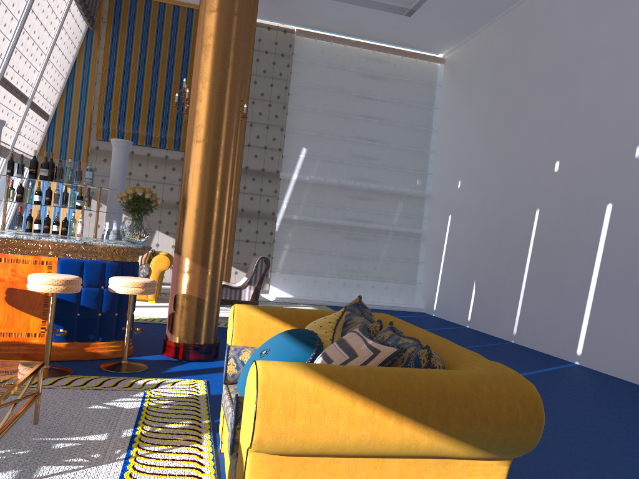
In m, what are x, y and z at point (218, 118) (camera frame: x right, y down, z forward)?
(-1.08, -1.22, 5.32)

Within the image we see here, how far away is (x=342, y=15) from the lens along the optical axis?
11025 millimetres

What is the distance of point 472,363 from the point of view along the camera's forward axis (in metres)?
2.12

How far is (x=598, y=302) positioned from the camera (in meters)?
7.15

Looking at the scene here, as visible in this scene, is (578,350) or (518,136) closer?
(578,350)

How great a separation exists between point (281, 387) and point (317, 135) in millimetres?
10563

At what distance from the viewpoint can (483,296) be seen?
992cm

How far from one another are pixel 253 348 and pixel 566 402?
353 centimetres

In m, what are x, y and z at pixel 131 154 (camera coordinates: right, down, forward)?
(-4.00, -1.81, 11.10)

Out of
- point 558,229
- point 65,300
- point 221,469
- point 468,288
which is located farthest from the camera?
point 468,288

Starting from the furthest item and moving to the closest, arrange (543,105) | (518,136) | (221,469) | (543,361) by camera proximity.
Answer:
1. (518,136)
2. (543,105)
3. (543,361)
4. (221,469)

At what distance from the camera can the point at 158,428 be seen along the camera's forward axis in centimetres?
341

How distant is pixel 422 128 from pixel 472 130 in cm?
174

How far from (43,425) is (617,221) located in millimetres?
6610

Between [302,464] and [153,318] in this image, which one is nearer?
[302,464]

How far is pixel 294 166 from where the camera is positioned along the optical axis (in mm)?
11763

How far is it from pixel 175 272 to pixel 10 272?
138 cm

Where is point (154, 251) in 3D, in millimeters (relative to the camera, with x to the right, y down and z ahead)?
(-3138, 100, 9815)

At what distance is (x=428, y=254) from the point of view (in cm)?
1237

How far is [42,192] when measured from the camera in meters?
5.92

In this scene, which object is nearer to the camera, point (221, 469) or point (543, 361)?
point (221, 469)

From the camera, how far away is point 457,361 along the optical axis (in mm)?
2196

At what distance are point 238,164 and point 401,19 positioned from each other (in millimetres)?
4390
